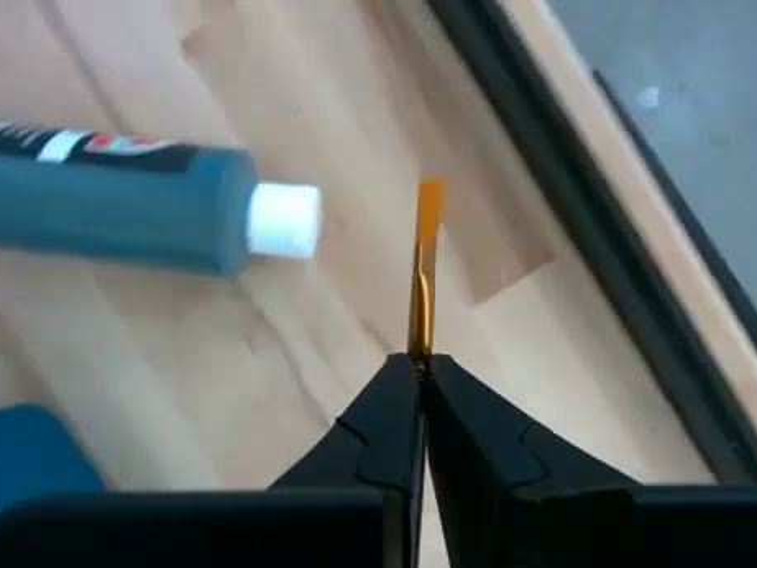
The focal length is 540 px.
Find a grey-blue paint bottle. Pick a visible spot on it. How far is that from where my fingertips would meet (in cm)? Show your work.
Where the fingertips would meet: pixel (432, 381), depth ~ 10.9 cm
Grey-blue paint bottle: pixel (74, 191), depth ~ 18.8 cm
Ahead = object depth - fingertip depth = 18.8 - 10.9 = 7.9 cm
Right of the fingertips ~ -11.9 cm
Down from the fingertips ~ -5.3 cm
Total distance = sqrt(ahead**2 + right**2 + down**2) = sqrt(7.9**2 + (-11.9)**2 + (-5.3)**2) = 15.2 cm
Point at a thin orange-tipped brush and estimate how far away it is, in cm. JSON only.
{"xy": [421, 325], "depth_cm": 10.8}
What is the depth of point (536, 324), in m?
0.23
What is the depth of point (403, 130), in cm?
22.6
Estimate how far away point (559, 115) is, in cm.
21.4
